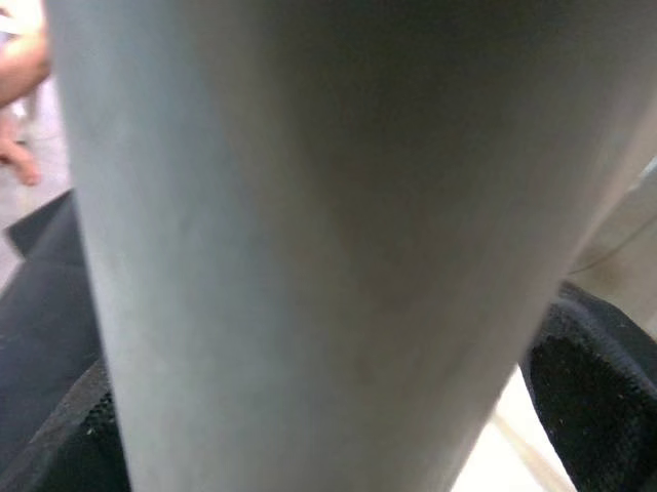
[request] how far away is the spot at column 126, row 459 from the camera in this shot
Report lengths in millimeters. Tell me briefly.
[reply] The spot at column 126, row 459 is at a depth of 63 millimetres.
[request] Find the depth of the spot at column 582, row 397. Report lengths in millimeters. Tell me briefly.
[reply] The z-distance from the camera to the spot at column 582, row 397 is 62 millimetres.
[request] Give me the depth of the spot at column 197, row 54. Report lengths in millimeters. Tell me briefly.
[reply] The estimated depth of the spot at column 197, row 54 from the camera is 42 millimetres.
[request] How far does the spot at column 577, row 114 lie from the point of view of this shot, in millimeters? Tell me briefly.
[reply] Along the camera's viewing axis, the spot at column 577, row 114 is 46 millimetres out.
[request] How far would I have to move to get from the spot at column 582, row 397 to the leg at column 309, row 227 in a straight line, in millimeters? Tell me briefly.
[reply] Straight-line distance, the spot at column 582, row 397 to the leg at column 309, row 227: 50 millimetres.
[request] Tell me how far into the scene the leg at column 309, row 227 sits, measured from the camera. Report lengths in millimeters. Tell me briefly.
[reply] The depth of the leg at column 309, row 227 is 44 millimetres.
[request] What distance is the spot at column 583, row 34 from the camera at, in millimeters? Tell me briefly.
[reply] Along the camera's viewing axis, the spot at column 583, row 34 is 41 millimetres out.
